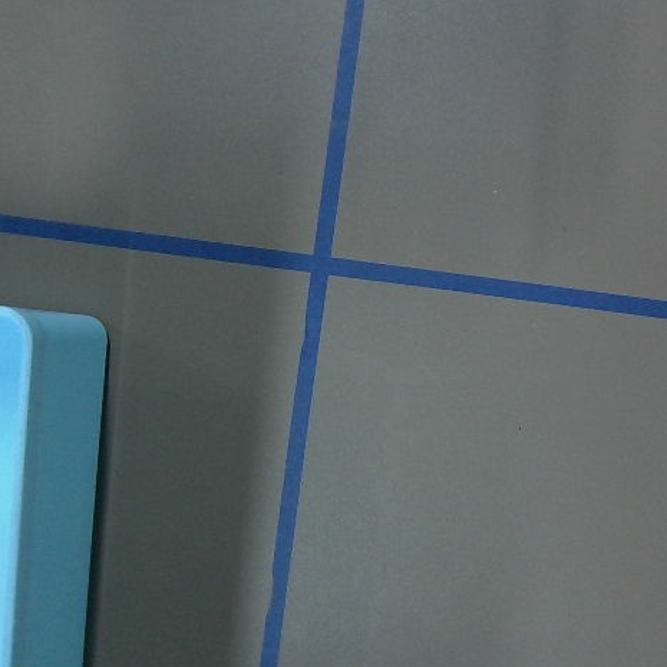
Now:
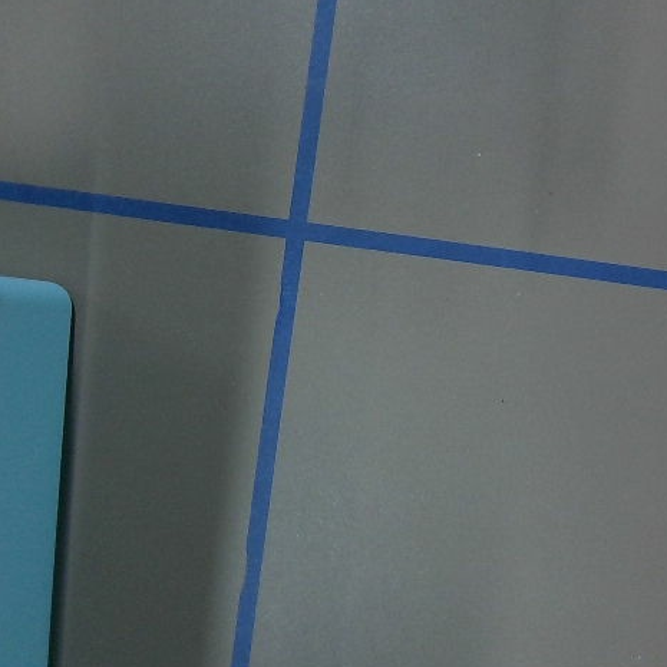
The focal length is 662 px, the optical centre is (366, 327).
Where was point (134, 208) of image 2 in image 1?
[166, 245]
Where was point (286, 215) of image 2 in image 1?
[310, 251]
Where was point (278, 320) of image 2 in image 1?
[303, 351]
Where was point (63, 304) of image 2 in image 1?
[100, 338]
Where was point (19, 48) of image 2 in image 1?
[59, 95]
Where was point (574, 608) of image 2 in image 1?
[591, 631]
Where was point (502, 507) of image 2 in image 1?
[520, 531]
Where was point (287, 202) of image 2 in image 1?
[312, 238]
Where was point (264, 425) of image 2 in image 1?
[290, 451]
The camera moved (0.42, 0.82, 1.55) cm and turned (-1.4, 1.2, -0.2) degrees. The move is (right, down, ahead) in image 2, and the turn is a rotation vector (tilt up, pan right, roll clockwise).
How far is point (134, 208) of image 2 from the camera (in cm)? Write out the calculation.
Match in image 1: (166, 245)
Lens distortion: small
With the camera's turn undone = (166, 245) rotated by (1.4, -1.2, 0.2) degrees = (150, 227)
Shift in y = 227 - 208 = 19 px
Pixels from centre = 227 - 327 = -100 px
Depth = (focal length * move down - pixels from centre * move ahead) / shift = (662 * 0.82 - (-100) * 1.55) / 19 = (542.84 - (-155)) / 19 = 697.84 / 19 = 36.7 cm
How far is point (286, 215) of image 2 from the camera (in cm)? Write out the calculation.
Match in image 1: (310, 251)
Lens distortion: small
With the camera's turn undone = (310, 251) rotated by (1.4, -1.2, 0.2) degrees = (296, 234)
Shift in y = 234 - 215 = 19 px
Pixels from centre = 234 - 327 = -93 px
Depth = (focal length * move down - pixels from centre * move ahead) / shift = (662 * 0.82 - (-93) * 1.55) / 19 = (542.84 - (-144.15)) / 19 = 686.99 / 19 = 36.2 cm
